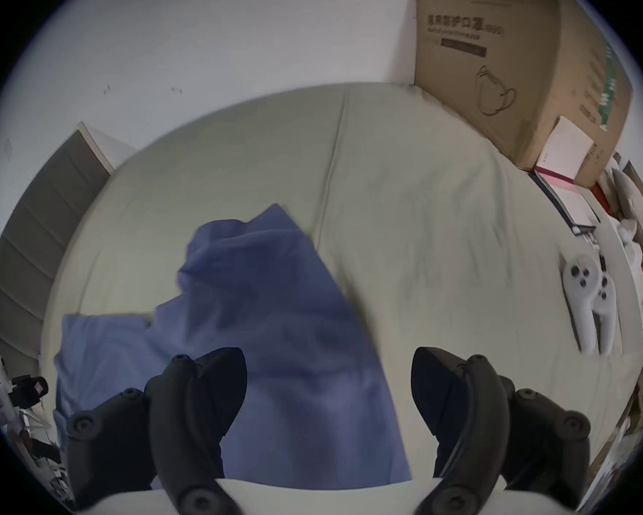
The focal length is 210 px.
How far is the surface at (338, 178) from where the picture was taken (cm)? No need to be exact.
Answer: approx. 26 centimetres
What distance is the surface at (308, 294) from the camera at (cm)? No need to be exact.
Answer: approx. 18 centimetres
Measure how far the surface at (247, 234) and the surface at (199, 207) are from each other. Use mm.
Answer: approx. 125 millimetres
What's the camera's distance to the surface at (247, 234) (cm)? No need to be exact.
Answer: approx. 22 centimetres
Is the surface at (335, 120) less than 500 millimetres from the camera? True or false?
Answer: true
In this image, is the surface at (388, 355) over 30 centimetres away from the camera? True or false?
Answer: false
